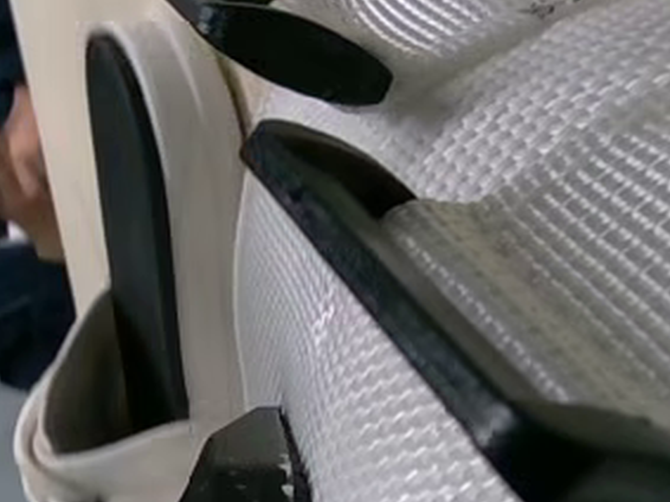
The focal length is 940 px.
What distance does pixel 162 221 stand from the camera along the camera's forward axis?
0.234 meters

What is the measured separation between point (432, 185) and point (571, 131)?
0.012 meters

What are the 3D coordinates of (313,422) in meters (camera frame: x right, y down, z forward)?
(-0.002, 0.014, 0.077)

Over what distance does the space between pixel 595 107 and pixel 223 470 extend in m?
0.041

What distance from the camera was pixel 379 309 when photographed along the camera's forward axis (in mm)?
62

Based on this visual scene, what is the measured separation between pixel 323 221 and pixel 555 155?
0.065ft

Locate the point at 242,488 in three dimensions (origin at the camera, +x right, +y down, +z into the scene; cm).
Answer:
(-0.7, 1.8, 6.9)

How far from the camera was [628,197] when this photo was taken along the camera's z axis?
0.071 m

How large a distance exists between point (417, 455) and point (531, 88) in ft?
0.116

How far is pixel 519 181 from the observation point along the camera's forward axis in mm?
76

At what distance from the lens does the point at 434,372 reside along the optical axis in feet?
0.188

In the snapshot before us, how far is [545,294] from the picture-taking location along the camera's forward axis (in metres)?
0.064

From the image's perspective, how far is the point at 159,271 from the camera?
9.40 inches

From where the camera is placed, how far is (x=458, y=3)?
0.101 meters

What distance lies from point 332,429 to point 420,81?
3.5 cm

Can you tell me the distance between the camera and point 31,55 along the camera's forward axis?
0.507 m

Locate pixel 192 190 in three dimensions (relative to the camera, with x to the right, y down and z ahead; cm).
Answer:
(-3.5, -1.5, 23.1)
